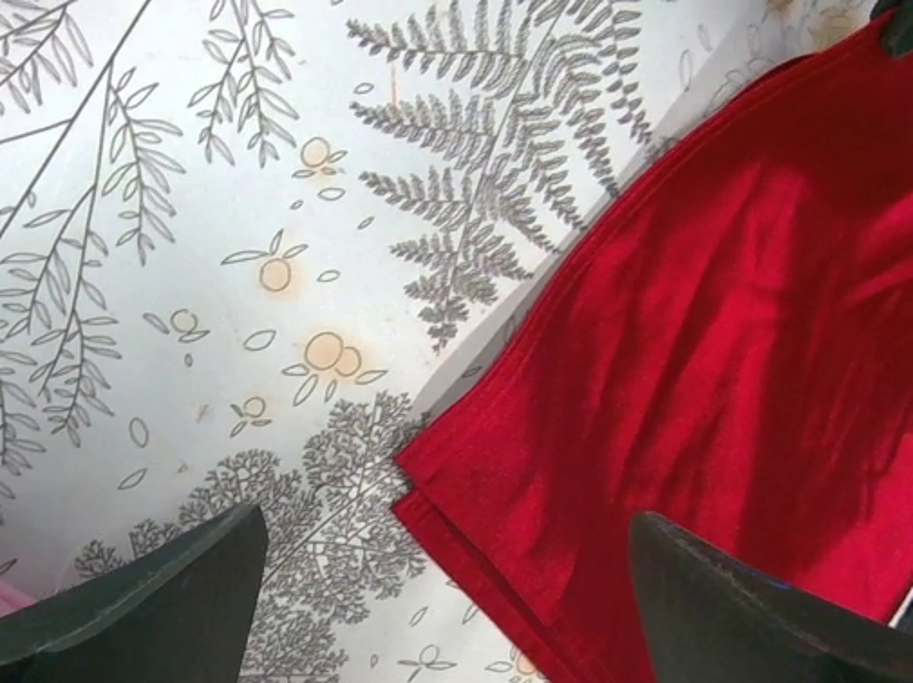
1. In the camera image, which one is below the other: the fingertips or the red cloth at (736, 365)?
The fingertips.
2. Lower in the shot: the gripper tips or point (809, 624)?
Point (809, 624).
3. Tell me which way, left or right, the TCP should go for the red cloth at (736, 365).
Right.
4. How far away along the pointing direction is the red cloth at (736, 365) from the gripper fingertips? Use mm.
112 mm.
